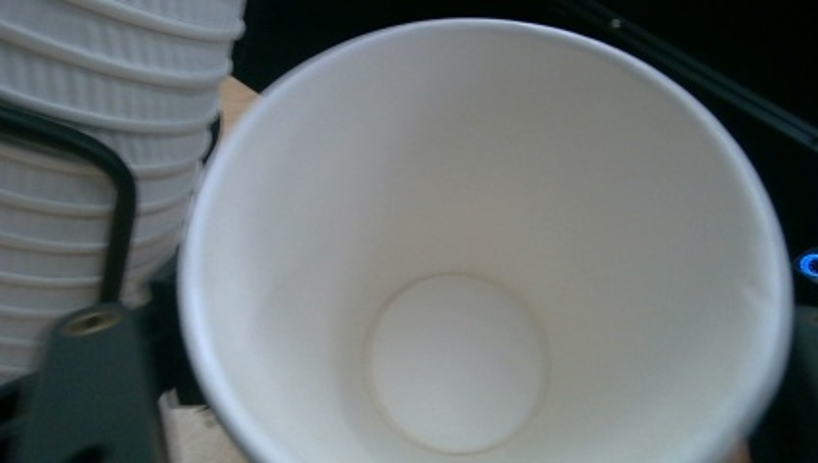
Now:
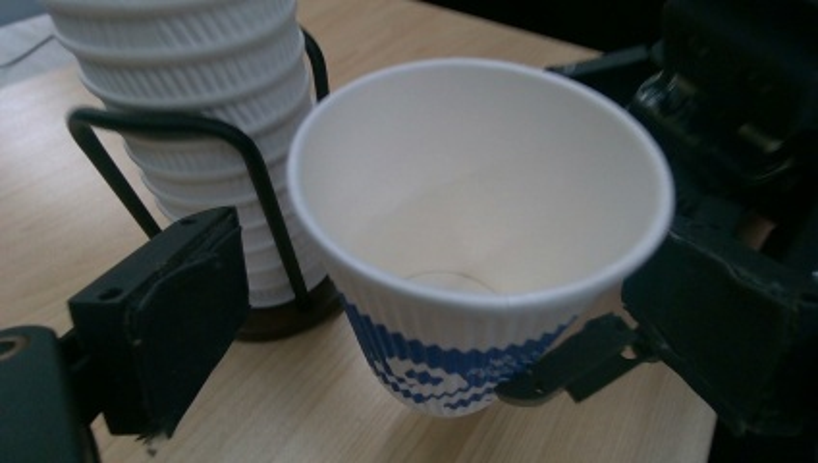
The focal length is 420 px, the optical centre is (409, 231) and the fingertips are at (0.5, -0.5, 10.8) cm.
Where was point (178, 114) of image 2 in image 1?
[50, 121]
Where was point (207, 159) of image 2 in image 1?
[63, 185]
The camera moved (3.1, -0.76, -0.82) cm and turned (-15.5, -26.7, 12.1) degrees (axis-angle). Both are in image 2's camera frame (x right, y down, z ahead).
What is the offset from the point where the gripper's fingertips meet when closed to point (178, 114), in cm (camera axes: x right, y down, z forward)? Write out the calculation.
Same point in image 1: (50, 121)
Lens distortion: small
Without the rotation = (50, 121) rotated by (15.5, 26.7, -12.1) degrees = (269, 80)
Disparity in x = 269 - 178 = 91 px
Pixels from centre = 269 - 409 = -140 px
Depth = (focal length * move right - pixels from centre * move ahead) / disparity = (420 * 3.1 - (-140) * (-0.82)) / 91 = (1302 - 114.8) / 91 = 1187.2 / 91 = 13.0 cm
Right of the camera = (x - centre x) * depth / focal length = (178 - 409) * 13.0 / 420 = -7.2 cm
Down from the camera = (y - centre y) * depth / focal length = (114 - 231) * 13.0 / 420 = -3.6 cm
Offset = (right, down, depth) - fingertips = (-7.2, -3.6, 13.0) - (0.5, -0.5, 10.8) = (-7.7, -3.1, 2.2) cm
Would the fingertips close on that exact spot? no
